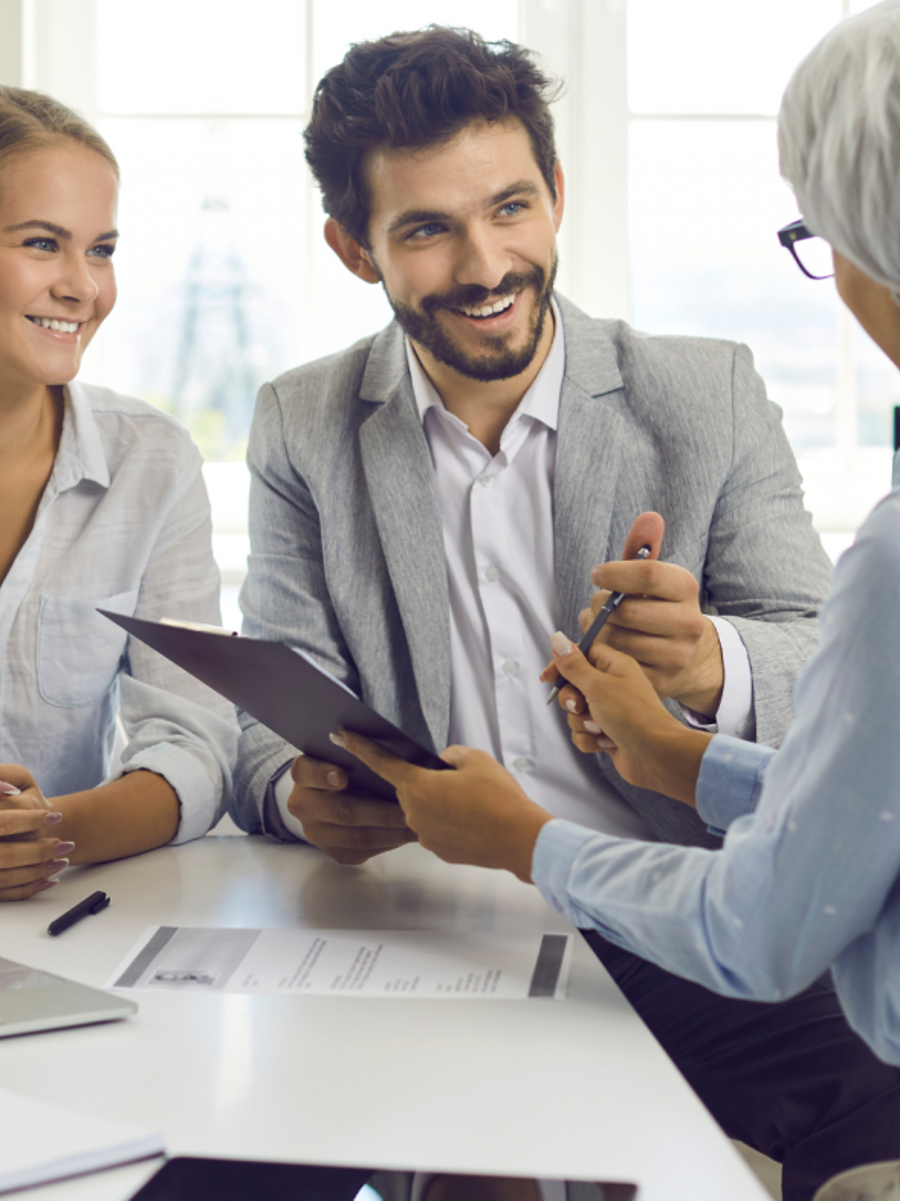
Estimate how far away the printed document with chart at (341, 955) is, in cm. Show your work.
Endpoints: (131, 958), (569, 967)
Physical span ≈ 31.4 cm
Span in the image = √((569 - 131)² + (967 - 958)²) = 438 px
Focal length ≈ 1610 px
Distance from the camera = focal length · physical span / span in the image = 1610 · 31.4 / 438 = 115.4 cm
